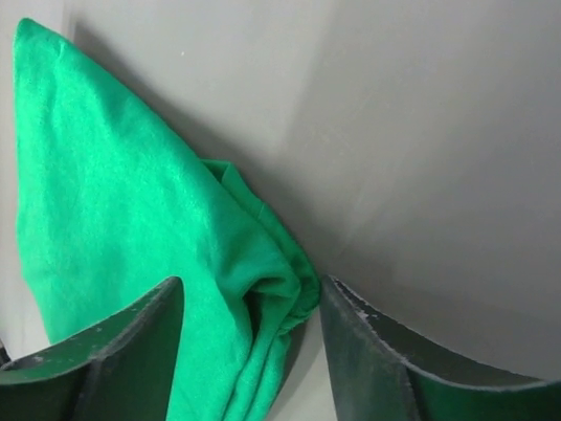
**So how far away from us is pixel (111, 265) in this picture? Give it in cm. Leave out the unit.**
21.9

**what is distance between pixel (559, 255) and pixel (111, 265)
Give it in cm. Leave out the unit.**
20.0

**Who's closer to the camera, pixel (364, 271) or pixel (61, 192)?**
pixel (364, 271)

